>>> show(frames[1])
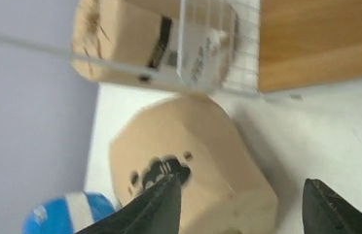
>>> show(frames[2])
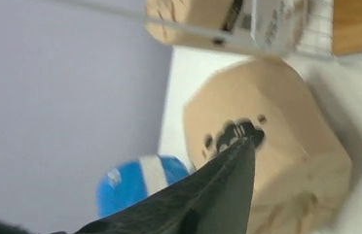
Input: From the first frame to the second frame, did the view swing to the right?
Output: no
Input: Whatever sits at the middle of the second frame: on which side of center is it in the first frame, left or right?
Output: left
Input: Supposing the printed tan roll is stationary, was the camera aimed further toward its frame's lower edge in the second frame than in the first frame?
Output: yes
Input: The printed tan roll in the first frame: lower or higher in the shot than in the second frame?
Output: lower
